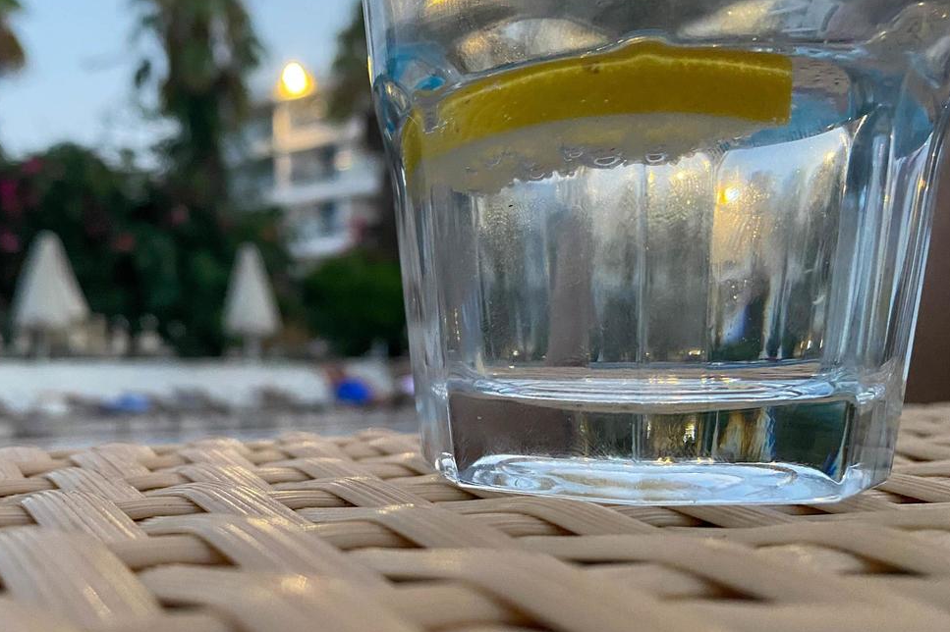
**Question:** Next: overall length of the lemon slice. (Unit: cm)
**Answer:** 5.0 cm.

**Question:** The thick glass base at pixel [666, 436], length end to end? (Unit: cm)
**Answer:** 5.8 cm.

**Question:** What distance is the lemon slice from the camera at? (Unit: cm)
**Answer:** 17.0 cm.

